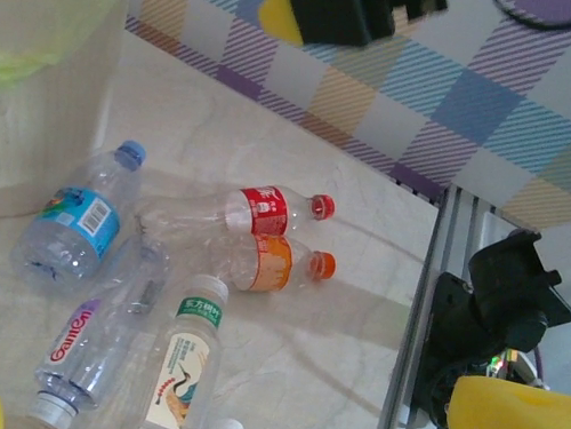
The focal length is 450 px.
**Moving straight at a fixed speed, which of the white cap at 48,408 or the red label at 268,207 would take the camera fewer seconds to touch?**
The white cap.

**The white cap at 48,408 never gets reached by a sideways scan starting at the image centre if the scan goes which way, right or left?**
Right.

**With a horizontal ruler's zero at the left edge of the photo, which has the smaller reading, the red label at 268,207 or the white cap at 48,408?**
The white cap.

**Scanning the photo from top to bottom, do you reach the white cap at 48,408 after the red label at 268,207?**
Yes.

